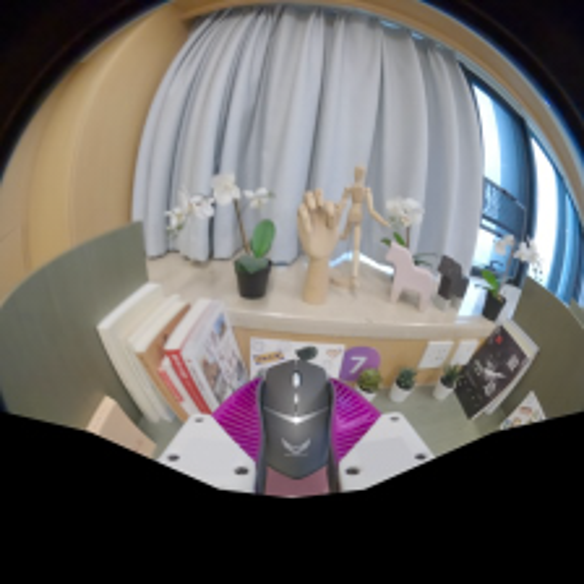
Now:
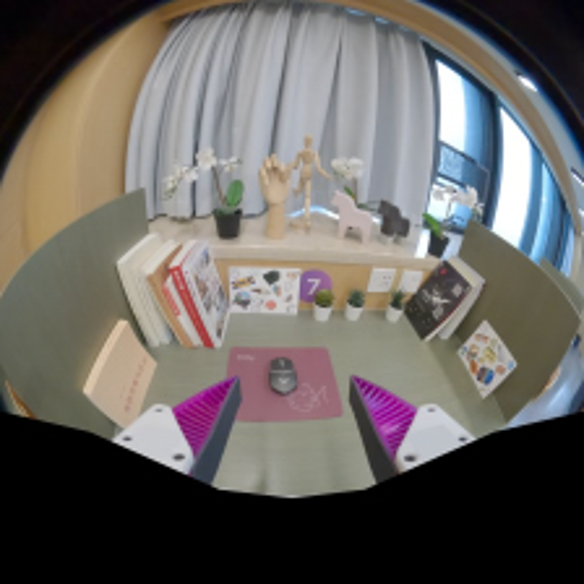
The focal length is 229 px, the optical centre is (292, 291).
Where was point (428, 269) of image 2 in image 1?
[484, 337]
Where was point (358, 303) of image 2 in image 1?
[407, 384]
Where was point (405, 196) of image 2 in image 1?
[455, 244]
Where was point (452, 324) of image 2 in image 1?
[500, 398]
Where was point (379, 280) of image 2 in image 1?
[433, 354]
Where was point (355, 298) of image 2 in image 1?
[405, 378]
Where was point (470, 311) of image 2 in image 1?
[519, 382]
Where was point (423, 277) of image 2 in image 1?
[477, 346]
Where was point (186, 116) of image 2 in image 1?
[205, 131]
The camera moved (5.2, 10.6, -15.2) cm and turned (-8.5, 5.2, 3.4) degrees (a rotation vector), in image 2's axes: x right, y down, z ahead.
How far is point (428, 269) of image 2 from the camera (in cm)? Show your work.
Match in image 1: (484, 337)
Lens distortion: too large to triangulate
Depth ≈ 70.7 cm
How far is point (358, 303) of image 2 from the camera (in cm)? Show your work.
Match in image 1: (407, 384)
Lens distortion: too large to triangulate
Depth ≈ 70.0 cm
